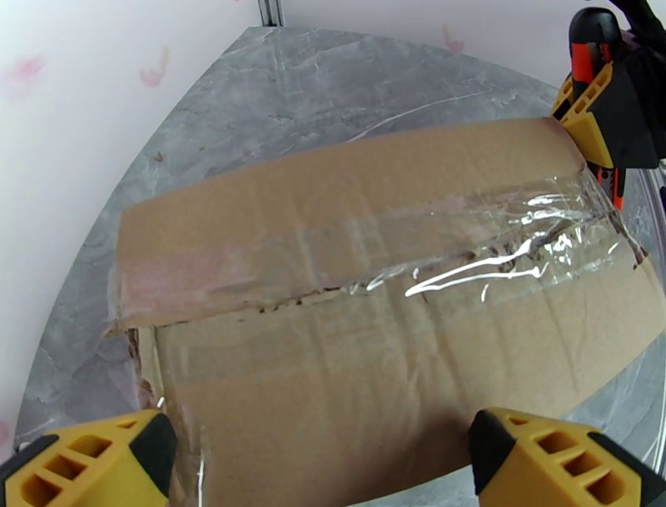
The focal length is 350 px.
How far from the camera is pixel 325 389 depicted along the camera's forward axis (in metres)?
0.10

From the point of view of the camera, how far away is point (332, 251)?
0.408 feet

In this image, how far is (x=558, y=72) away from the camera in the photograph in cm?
45.5

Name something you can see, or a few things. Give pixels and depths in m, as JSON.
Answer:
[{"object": "box", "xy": [375, 333], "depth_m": 0.112}]

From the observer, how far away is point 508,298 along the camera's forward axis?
0.374ft

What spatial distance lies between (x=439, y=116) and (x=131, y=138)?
38.2cm

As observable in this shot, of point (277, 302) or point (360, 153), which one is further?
point (360, 153)

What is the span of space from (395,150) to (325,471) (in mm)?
126

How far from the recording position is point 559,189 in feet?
0.43

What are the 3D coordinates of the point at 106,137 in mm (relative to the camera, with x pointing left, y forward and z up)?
(253, 325, 143)

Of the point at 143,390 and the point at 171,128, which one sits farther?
the point at 171,128

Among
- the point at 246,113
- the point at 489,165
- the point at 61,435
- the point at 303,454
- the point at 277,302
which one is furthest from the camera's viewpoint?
the point at 246,113

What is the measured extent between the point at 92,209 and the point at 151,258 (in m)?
0.29

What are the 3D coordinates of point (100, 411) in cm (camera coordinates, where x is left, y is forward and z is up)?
(20.8, 24.8, -13.9)

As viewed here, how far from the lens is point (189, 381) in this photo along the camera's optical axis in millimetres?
106

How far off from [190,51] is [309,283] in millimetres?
466

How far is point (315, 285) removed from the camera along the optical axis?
0.12 metres

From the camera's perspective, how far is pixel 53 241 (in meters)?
0.28
